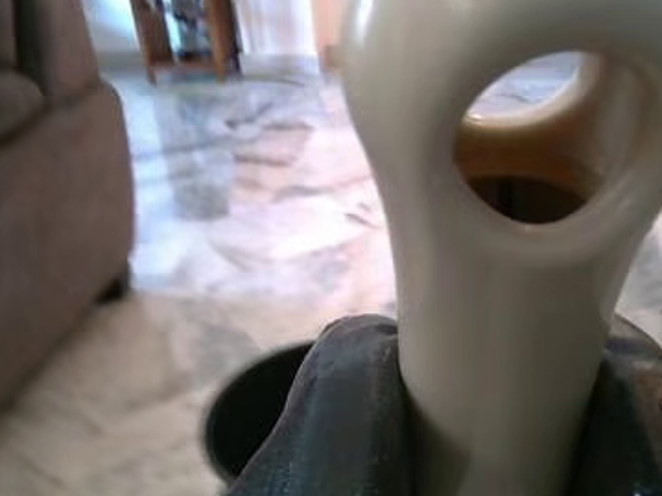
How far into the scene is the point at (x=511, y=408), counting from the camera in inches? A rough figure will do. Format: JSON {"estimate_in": 3}
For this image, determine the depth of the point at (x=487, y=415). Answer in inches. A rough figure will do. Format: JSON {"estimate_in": 3}
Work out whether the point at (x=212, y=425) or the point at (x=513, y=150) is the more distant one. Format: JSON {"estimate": "point at (x=212, y=425)"}
